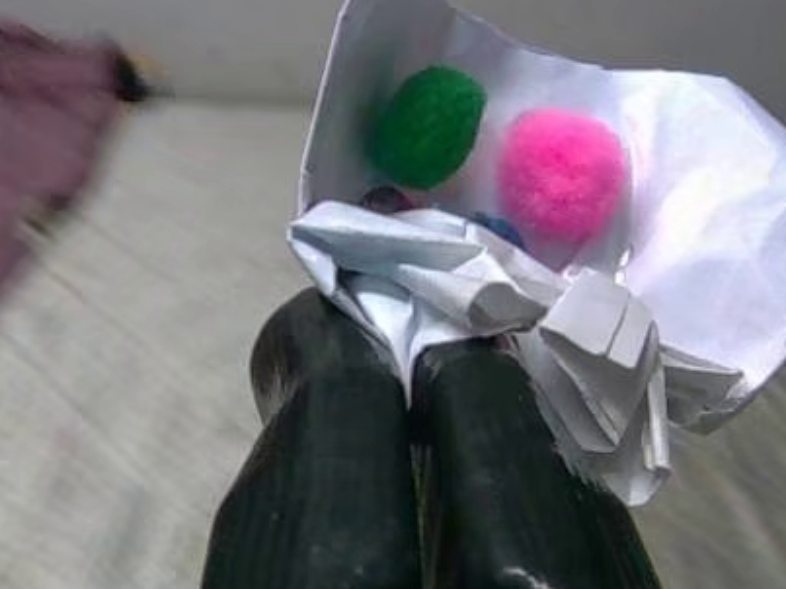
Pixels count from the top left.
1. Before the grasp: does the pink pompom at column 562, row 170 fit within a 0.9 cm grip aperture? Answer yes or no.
no
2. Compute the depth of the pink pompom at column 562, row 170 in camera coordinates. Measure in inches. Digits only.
5.2
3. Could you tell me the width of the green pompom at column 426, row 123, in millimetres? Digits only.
16
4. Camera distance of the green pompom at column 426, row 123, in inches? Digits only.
4.8
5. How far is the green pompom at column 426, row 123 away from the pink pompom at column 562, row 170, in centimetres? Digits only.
2.6
